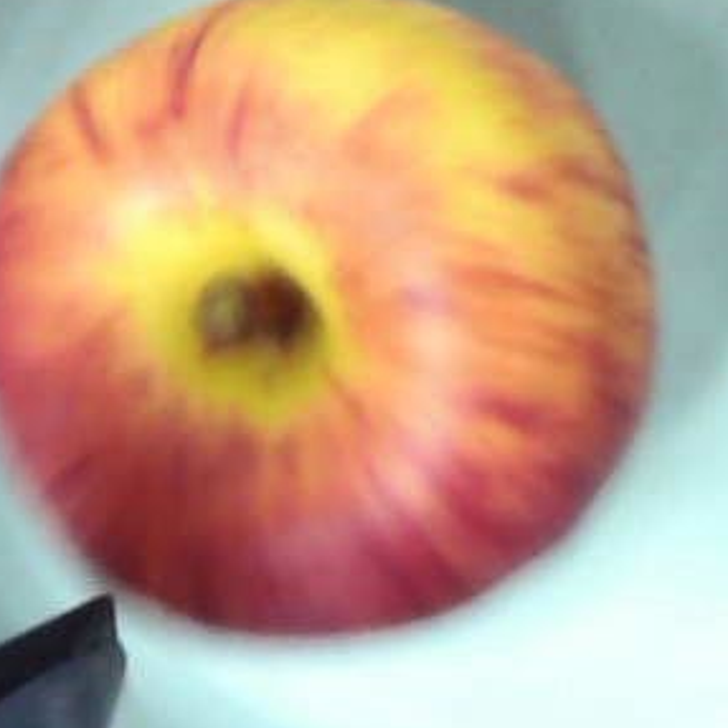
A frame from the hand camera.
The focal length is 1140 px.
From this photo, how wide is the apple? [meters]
Around 0.066 m
